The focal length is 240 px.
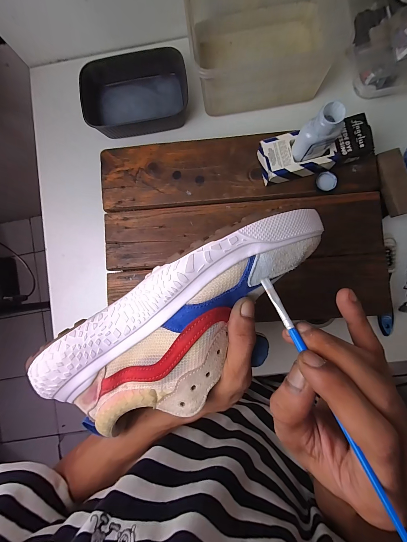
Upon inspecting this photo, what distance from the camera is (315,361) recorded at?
134mm

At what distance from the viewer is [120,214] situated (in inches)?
15.08

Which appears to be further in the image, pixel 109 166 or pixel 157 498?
pixel 109 166

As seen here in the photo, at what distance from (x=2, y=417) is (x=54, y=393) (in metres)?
1.504

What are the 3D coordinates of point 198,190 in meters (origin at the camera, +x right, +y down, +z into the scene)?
(-0.007, -0.123, 0.373)

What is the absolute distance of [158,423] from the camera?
24.2 centimetres

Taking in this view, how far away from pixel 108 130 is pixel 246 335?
402 mm

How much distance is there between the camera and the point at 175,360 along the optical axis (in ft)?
0.608

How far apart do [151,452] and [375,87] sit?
1.936ft

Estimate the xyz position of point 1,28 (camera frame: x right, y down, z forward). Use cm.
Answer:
(-32.7, -39.3, 39.4)

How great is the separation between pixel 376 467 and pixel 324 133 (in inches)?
11.92

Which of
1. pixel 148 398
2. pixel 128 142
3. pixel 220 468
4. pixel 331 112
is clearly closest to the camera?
pixel 148 398

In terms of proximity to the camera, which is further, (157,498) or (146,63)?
(146,63)

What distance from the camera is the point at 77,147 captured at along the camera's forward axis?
1.581 ft

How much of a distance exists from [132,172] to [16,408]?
1.497 meters

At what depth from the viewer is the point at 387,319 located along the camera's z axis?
379 millimetres

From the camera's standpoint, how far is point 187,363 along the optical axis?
0.186m

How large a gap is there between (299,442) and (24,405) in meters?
1.599

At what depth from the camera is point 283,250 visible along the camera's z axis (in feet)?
0.579

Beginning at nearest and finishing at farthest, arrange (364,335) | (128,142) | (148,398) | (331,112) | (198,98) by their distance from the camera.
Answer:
(364,335)
(148,398)
(331,112)
(198,98)
(128,142)

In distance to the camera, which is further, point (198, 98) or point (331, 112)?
point (198, 98)

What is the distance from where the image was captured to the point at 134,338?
20.7cm

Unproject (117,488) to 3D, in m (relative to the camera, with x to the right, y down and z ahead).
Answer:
(-0.075, 0.189, 0.211)
